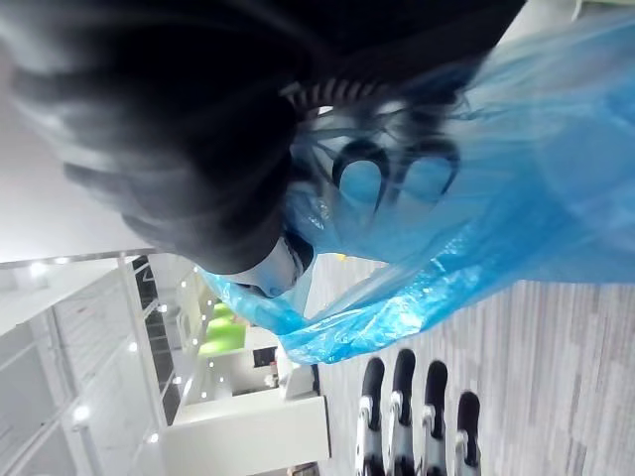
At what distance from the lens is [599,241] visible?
10.6 centimetres

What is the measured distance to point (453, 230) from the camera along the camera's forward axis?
9.4 cm

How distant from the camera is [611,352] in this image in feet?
2.10

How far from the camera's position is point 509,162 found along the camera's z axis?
10.1 centimetres

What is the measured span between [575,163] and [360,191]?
7.7 centimetres

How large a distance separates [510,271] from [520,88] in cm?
6.0

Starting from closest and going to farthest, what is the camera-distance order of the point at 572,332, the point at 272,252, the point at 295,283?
the point at 272,252 < the point at 295,283 < the point at 572,332

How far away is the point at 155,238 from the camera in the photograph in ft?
0.21

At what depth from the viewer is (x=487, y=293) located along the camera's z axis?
108 mm

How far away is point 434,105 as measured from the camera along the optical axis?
87mm

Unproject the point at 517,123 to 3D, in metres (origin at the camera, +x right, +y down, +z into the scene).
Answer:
(0.070, -0.042, 0.101)

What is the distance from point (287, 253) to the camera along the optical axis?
3.49 inches

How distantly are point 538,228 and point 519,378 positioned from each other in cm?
105.0

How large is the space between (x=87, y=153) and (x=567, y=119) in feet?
0.45

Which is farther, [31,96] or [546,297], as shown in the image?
[546,297]

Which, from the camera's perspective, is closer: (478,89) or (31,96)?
(31,96)

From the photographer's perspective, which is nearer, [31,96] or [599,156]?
[31,96]

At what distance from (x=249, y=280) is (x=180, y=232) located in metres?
0.03

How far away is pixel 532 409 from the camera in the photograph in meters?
0.86

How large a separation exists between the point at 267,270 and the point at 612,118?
0.400 feet

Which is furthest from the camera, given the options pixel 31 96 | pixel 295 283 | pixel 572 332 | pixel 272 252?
pixel 572 332

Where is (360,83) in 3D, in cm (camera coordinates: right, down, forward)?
(1.1, -3.6, 6.6)

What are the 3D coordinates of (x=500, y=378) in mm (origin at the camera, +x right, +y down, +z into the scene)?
(622, 424, 975)
